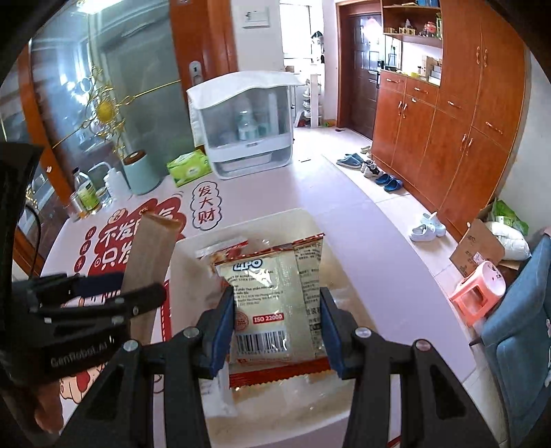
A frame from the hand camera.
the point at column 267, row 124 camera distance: 0.496 m.
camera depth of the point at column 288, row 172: 0.578 m.
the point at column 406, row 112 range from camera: 1.257 m.
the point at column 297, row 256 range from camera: 0.112 m.
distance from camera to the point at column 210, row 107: 0.414 m.
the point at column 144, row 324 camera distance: 0.131 m.
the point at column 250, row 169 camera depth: 0.574 m.
